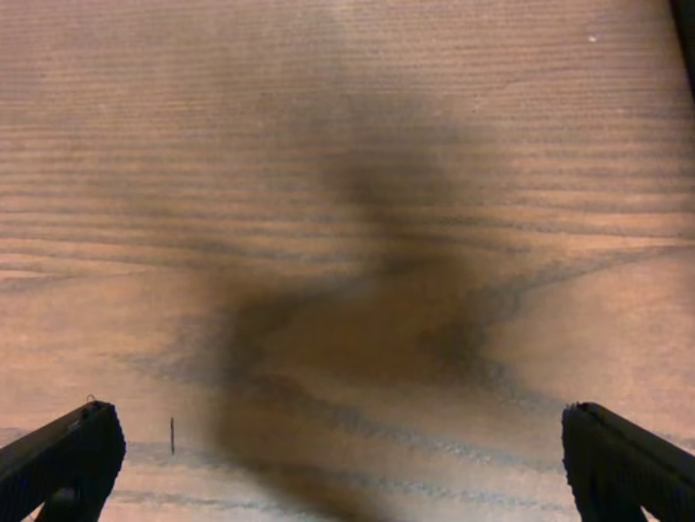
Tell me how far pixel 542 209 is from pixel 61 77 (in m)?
0.233

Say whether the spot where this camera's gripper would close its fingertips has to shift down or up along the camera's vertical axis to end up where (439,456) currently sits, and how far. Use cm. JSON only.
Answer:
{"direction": "down", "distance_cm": 3.8}

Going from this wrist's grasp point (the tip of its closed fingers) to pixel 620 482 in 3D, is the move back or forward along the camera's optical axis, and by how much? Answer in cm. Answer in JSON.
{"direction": "back", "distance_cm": 1.8}

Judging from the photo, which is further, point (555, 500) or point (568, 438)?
point (555, 500)

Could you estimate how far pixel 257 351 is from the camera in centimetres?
18.7

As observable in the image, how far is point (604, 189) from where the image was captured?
19.6cm

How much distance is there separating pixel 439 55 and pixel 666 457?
19.2cm

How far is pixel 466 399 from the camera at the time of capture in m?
0.178

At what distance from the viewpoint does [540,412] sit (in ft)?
0.575

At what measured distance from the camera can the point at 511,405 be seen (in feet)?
0.579

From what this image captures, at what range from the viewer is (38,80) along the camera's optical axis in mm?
226

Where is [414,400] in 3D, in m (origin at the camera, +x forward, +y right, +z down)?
(0.179, 0.025, 0.053)

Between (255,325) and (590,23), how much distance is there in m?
0.202

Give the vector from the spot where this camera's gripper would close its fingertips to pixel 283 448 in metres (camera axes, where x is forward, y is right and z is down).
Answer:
(0.082, -0.021, 0.037)

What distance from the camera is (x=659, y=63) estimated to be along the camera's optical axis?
209 mm

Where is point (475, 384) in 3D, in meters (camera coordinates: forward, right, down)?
(0.179, 0.048, 0.047)

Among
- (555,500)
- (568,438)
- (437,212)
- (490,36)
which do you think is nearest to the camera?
(568,438)

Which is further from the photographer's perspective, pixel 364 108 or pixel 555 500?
pixel 364 108

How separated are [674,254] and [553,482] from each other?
0.100 metres

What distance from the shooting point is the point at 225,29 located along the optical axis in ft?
0.746

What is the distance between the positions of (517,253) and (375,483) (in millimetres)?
104

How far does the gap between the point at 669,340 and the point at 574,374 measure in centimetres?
3.9

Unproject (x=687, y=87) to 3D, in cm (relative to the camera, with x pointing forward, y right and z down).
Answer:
(20.5, 14.6, -7.5)

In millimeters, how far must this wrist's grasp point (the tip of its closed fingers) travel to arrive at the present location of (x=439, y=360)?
95

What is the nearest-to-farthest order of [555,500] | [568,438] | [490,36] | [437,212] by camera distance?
[568,438] < [555,500] < [437,212] < [490,36]

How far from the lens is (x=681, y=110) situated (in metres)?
0.203

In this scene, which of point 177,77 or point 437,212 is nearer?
point 437,212
